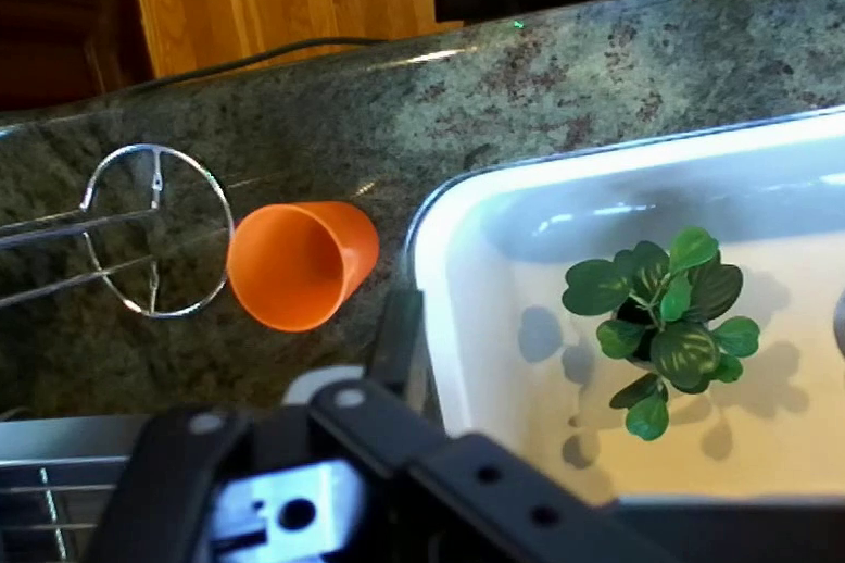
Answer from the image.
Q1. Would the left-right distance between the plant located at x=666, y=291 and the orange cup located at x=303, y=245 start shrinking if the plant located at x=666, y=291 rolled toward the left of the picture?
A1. Yes

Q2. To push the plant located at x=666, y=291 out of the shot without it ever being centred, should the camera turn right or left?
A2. Left

